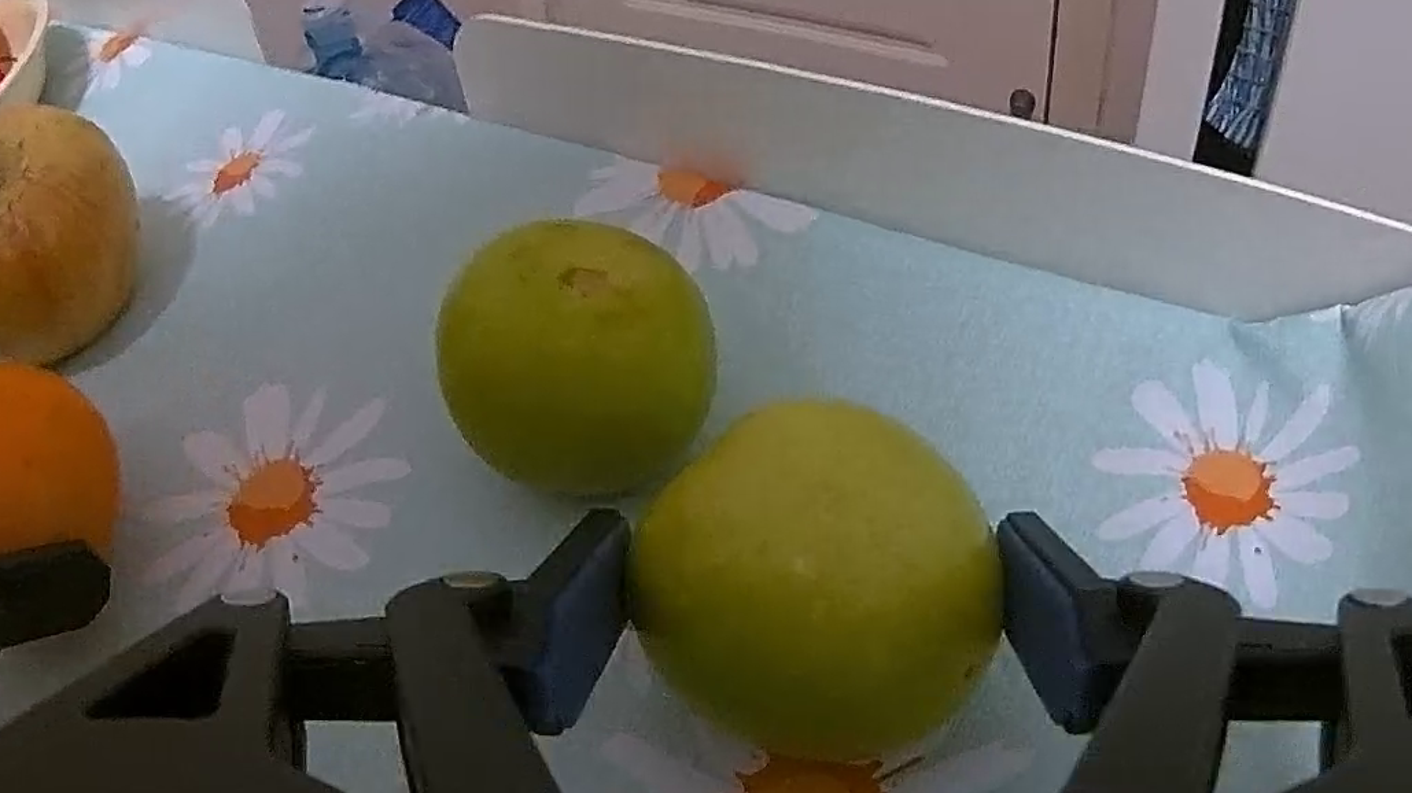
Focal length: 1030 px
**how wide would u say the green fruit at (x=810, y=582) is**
4.7 cm.

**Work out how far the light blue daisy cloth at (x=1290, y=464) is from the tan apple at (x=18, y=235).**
29.3 cm.

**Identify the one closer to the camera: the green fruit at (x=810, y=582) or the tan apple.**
The green fruit.

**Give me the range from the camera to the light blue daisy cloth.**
18.3 cm.

